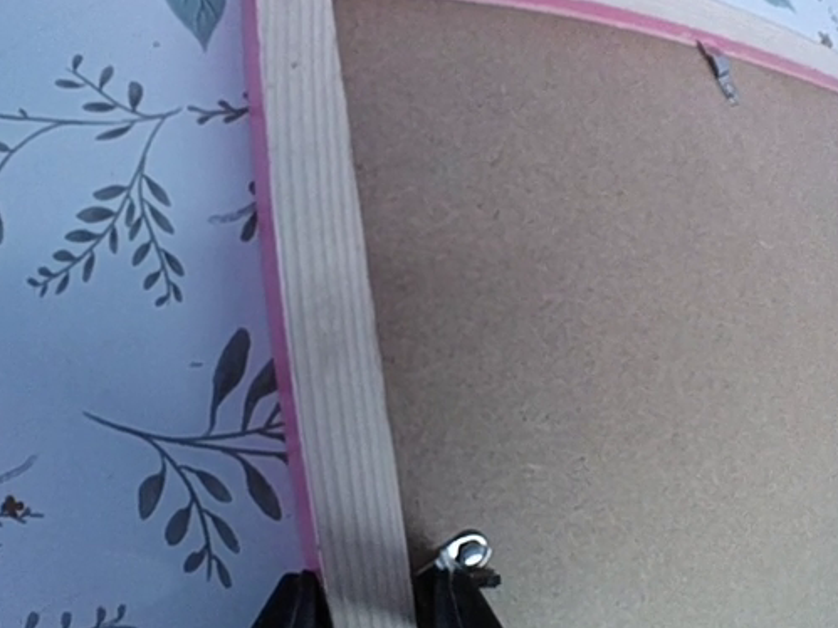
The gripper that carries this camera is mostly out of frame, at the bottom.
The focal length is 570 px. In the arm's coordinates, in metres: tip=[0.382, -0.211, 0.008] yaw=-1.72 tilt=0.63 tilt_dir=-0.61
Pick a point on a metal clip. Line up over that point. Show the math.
Metal clip: at (721, 64)
Spot straight below the gripper: (376, 597)
Offset right in the image ≈ 0.107 m
Offset up in the image ≈ 0.127 m
Image right, in the arm's axes = (cos(yaw), sin(yaw)) = (cos(-1.72), sin(-1.72)) = (-0.149, -0.989)
Image up, in the arm's axes = (-sin(yaw), cos(yaw)) = (0.989, -0.149)
Move = offset right × image right + offset up × image up = 0.107 × (-0.149, -0.989) + 0.127 × (0.989, -0.149) = (0.110, -0.125) m
Goal = tip + move = (0.382, -0.211) + (0.110, -0.125) = (0.492, -0.336) m
Distance to move = √(0.110² + (-0.125)²) = 0.167 m
Already lined up (within 0.02 m)? 0.167 ≥ 0.02, so no
